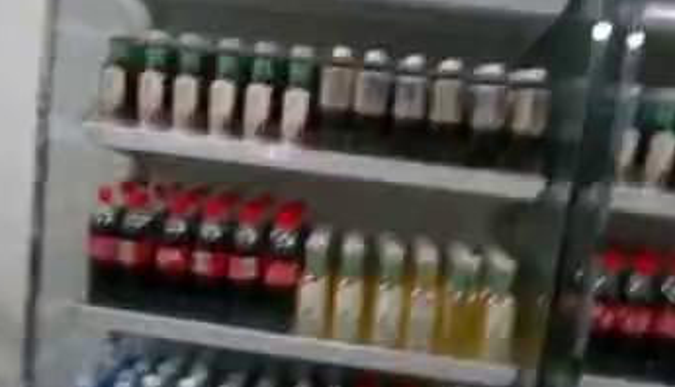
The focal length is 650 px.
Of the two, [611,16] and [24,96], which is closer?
[611,16]

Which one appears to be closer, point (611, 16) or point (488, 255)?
point (611, 16)

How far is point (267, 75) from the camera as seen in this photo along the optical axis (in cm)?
128.7

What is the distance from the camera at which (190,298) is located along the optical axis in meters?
1.297

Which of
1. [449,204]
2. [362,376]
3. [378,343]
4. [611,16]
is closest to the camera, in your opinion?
[611,16]

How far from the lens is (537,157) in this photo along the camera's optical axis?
127.5cm

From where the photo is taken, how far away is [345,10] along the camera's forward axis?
1448mm

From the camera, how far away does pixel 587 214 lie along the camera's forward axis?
113.0 cm

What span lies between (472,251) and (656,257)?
0.361 m

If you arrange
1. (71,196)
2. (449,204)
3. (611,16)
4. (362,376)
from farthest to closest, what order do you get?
(71,196) > (449,204) > (362,376) > (611,16)

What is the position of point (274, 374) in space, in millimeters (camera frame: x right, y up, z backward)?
(-144, -414, -1446)

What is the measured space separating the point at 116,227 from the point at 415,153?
0.612 m

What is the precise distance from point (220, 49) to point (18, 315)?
1.113 metres

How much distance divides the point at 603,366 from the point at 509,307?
0.706 ft

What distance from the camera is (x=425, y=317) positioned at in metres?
1.251

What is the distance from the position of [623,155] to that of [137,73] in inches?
37.06

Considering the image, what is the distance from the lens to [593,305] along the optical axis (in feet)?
4.083

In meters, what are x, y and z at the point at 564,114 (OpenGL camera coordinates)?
(0.403, 0.138, -1.196)

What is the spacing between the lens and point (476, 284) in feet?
4.128

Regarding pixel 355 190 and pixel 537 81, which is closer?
pixel 537 81

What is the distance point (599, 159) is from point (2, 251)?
162.2cm

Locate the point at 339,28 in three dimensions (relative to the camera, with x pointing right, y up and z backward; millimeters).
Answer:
(3, 372, -1536)

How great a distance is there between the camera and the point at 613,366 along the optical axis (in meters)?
1.248
